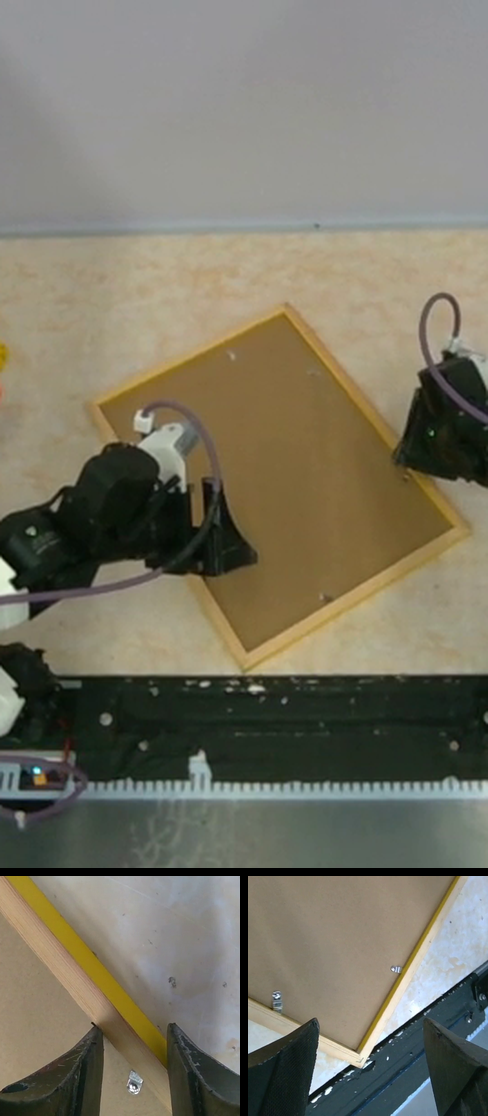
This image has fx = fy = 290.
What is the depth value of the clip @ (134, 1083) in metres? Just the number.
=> 0.168
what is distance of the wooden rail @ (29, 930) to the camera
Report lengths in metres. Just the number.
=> 0.149
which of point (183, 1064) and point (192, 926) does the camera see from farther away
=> point (192, 926)
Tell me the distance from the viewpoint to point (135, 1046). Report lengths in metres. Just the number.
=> 0.149
